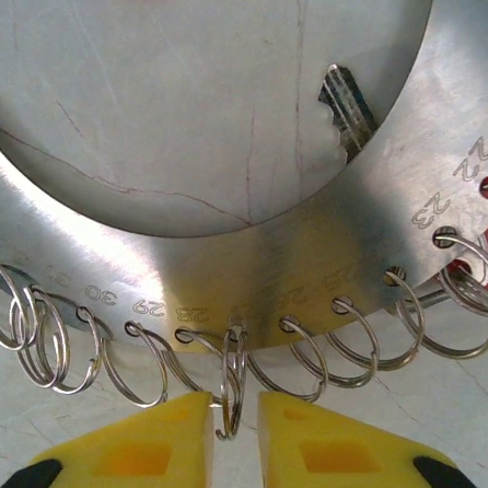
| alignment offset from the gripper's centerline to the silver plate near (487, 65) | Right: 4.0cm; up: 6.9cm |
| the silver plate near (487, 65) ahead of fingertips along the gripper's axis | 0.7cm |
